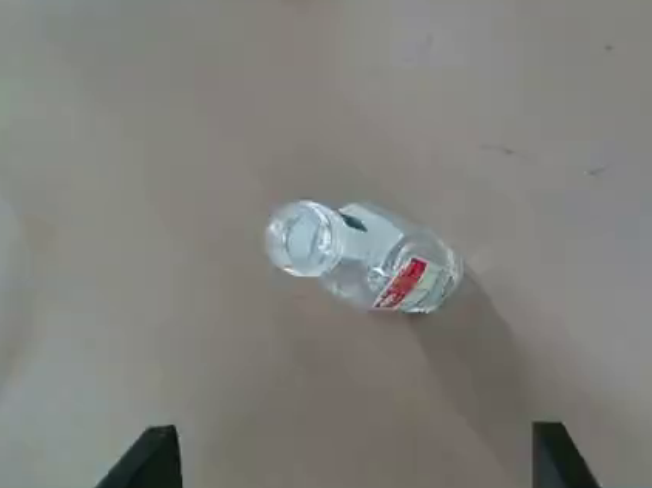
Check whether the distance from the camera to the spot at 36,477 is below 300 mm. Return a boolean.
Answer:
False
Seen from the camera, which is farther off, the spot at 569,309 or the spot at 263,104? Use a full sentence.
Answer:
Of the pair the spot at 569,309 and the spot at 263,104, the one farther out is the spot at 263,104.
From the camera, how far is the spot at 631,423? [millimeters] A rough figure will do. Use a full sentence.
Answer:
From the viewpoint of this photo, the spot at 631,423 is 398 mm away.
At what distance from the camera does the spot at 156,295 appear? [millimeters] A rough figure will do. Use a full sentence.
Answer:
The depth of the spot at 156,295 is 633 mm.
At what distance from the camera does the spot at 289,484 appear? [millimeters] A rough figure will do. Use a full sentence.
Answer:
The spot at 289,484 sits 524 mm from the camera.
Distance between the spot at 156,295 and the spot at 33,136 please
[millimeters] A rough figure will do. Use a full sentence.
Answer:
distance from the spot at 156,295 to the spot at 33,136 is roughly 300 mm
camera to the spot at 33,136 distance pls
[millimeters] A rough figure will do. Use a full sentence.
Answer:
In this image, the depth of the spot at 33,136 is roughly 774 mm.
